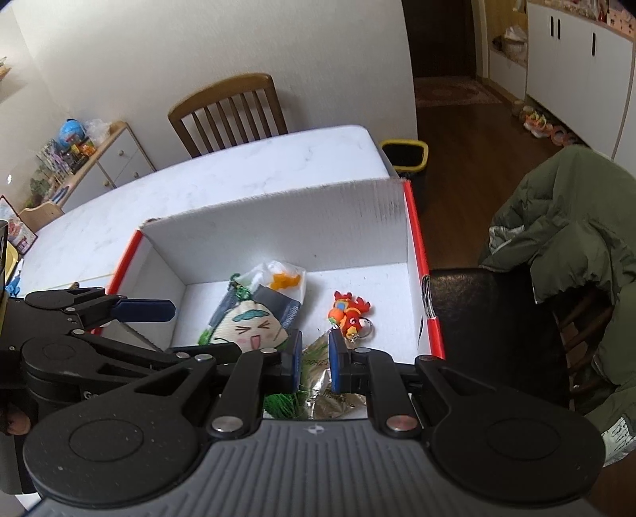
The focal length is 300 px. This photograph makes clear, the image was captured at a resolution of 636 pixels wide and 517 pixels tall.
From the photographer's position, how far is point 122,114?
3.432 ft

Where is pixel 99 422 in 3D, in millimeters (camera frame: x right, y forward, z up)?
(-47, 45, -34)

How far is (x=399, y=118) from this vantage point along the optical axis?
3.834ft

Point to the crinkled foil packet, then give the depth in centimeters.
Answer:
(318, 381), 20.4 centimeters

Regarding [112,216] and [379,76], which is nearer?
[112,216]

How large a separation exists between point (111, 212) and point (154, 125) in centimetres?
80.4

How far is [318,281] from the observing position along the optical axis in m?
0.314

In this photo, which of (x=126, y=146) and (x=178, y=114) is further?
(x=126, y=146)

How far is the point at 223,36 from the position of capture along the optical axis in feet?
2.797

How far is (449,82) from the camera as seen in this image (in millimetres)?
2184

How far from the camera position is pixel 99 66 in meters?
0.826

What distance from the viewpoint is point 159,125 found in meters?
1.129

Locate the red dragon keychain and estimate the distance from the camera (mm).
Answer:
(349, 313), 266 mm

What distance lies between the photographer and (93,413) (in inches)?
1.86

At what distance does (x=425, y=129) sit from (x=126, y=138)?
1.798 m

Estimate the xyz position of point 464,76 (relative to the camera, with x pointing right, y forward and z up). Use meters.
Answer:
(1.464, 2.215, 1.845)

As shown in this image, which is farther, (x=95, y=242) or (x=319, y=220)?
(x=95, y=242)

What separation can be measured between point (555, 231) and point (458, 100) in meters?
2.141

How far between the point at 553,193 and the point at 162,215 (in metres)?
0.713
